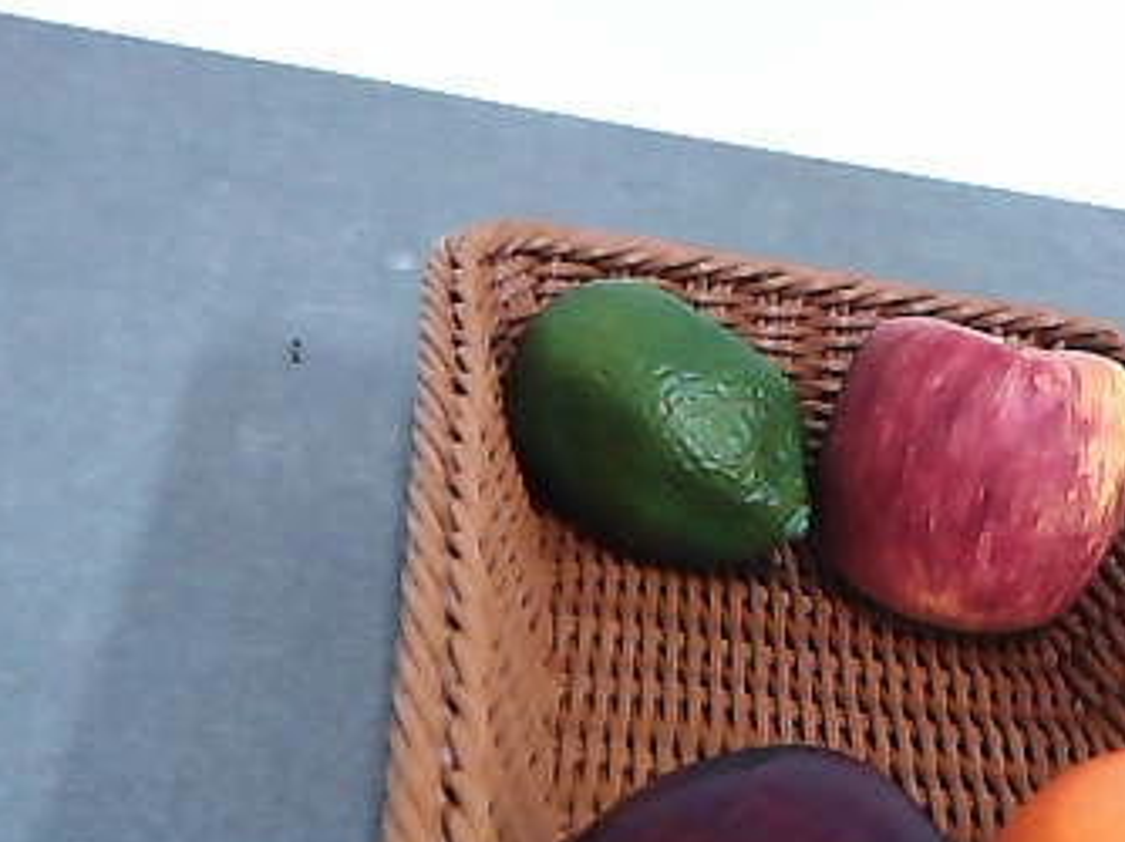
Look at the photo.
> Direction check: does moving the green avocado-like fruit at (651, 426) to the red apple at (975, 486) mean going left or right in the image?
Right.
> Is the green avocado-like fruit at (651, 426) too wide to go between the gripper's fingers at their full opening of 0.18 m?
No.
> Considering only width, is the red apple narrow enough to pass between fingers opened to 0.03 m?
No.
